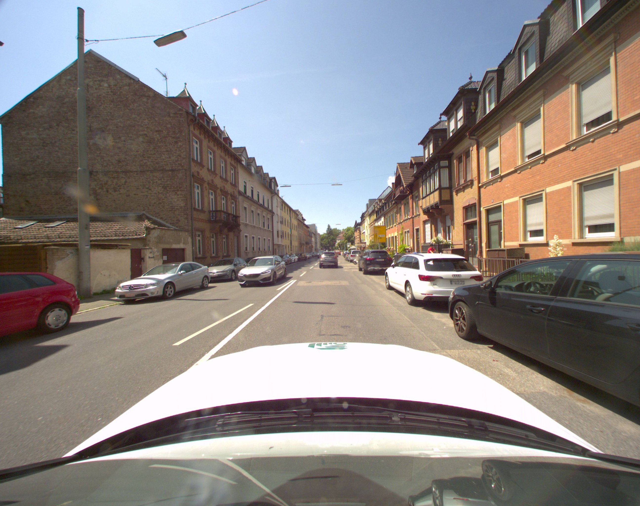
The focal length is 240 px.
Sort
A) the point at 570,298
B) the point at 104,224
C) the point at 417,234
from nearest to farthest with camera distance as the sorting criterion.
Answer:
the point at 570,298
the point at 104,224
the point at 417,234

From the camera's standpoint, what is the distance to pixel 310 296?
835cm

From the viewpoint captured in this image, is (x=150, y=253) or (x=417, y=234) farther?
(x=417, y=234)

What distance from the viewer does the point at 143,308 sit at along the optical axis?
825 centimetres

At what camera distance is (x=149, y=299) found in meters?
8.68

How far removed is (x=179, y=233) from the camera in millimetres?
16246

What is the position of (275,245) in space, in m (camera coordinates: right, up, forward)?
(-8.46, 0.96, 41.33)

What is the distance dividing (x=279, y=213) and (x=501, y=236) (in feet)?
118

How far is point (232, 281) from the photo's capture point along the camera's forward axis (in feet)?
49.2

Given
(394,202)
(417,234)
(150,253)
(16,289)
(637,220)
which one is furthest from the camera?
(394,202)

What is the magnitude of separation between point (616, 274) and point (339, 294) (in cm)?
682

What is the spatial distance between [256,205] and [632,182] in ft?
101

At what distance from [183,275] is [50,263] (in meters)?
4.49

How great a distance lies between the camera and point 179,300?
8992 millimetres

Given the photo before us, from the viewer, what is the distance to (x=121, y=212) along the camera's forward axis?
17.3m

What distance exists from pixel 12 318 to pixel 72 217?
18305 millimetres

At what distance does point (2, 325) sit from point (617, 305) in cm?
888

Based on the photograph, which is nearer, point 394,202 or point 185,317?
point 185,317

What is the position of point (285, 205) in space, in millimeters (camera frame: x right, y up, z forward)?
(-8329, 9685, 50743)

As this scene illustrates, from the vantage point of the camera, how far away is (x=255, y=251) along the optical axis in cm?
3123

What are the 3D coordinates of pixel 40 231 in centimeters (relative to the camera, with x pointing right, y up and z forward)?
(-1860, 127, 1571)

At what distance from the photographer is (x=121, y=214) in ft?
56.7

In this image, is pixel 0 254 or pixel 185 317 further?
pixel 0 254
